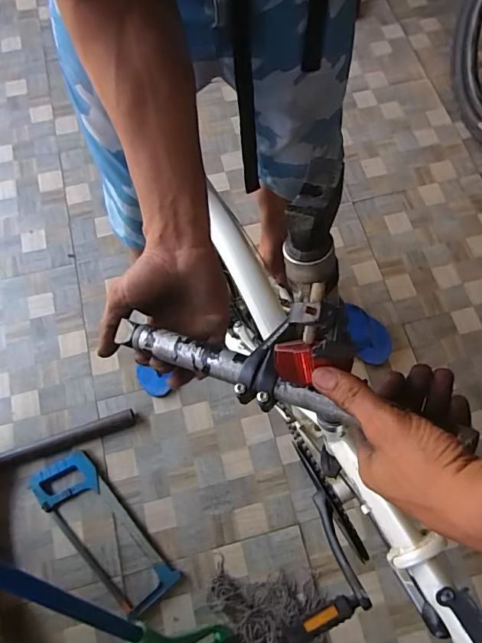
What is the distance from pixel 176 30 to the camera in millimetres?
392

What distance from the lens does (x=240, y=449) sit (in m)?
0.987

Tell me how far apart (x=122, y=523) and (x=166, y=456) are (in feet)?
0.562

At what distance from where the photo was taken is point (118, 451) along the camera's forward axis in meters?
0.997

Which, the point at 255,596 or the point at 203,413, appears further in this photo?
the point at 203,413

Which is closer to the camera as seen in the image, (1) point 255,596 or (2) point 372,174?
(1) point 255,596

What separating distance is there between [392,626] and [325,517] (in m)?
0.403

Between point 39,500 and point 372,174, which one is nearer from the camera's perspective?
point 39,500

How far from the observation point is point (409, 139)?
1.316 meters

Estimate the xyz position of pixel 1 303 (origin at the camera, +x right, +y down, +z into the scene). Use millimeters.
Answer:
(-630, -40, 1185)

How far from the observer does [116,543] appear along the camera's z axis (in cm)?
92.0

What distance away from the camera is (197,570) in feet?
2.911

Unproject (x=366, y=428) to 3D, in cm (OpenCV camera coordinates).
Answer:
(7.7, 6.6, 25.5)

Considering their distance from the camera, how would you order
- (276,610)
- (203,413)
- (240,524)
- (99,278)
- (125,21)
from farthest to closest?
(99,278)
(203,413)
(240,524)
(276,610)
(125,21)

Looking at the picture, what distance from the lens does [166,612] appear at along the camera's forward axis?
857 millimetres

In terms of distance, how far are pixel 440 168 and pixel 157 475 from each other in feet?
3.816

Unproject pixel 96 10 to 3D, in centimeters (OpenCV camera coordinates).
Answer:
(-11.1, -23.8, 36.4)

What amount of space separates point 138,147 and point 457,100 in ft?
4.273

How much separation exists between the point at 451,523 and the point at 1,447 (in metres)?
1.065

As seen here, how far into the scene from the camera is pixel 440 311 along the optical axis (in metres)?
1.104

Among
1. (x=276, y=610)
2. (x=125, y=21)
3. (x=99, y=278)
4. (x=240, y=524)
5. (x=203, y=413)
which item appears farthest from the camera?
(x=99, y=278)

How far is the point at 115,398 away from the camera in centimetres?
104.8

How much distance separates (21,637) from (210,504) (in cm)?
46.3
